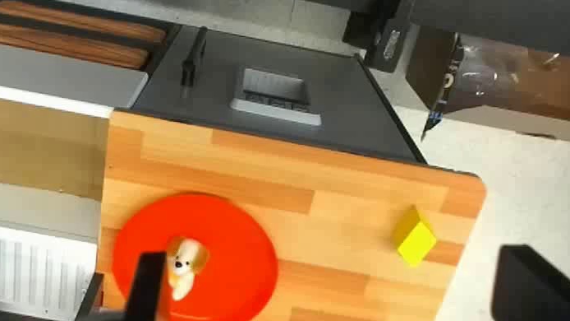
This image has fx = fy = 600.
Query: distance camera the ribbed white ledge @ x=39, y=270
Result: 25.7 inches from the camera.
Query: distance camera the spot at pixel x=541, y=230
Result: 57.3 inches from the camera.
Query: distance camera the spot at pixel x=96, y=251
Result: 25.4 inches from the camera.
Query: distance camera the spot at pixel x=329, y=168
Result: 24.0 inches from the camera.
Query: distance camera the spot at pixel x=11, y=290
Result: 26.0 inches from the camera.
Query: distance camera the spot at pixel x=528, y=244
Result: 57.7 inches from the camera.
